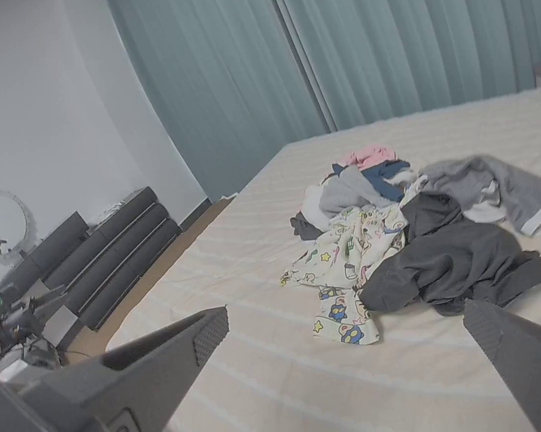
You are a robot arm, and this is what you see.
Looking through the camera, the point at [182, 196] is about 258 cm away.
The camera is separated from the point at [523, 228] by 32 cm.
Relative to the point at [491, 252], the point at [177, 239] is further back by 222 cm.
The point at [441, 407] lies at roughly 24 cm from the camera.
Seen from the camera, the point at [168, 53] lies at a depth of 187 cm.
